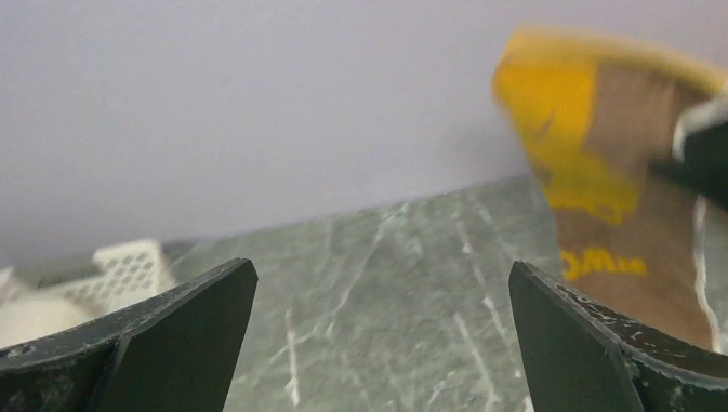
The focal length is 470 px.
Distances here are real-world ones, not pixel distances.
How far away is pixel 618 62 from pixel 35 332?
0.539 m

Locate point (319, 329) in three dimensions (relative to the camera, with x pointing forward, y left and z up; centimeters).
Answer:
(51.2, 4.8, -13.5)

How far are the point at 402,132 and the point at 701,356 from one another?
1.546ft

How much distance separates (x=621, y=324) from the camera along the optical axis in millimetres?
88

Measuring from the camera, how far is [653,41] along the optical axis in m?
0.495

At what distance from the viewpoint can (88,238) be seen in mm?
569

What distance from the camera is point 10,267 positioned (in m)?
0.581

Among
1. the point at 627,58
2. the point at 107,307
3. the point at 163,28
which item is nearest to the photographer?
the point at 627,58

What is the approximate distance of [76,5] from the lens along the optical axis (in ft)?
1.227

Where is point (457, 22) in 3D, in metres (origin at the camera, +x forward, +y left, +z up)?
(0.437, -0.088, 0.173)

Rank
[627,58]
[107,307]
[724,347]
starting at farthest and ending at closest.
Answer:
[107,307], [724,347], [627,58]

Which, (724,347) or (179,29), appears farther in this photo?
(724,347)

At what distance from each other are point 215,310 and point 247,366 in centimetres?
40.6

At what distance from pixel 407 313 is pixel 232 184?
24.6 cm

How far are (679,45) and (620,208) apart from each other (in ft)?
1.191

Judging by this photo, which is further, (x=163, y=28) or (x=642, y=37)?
(x=642, y=37)

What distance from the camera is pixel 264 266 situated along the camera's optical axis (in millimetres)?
567

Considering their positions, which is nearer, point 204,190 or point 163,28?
point 163,28

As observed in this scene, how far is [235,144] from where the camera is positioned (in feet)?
1.650

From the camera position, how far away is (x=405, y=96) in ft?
1.621

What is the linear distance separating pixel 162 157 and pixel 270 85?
14.2 cm

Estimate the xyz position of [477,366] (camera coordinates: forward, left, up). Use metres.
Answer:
(0.473, -0.118, -0.166)

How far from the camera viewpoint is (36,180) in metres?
0.496
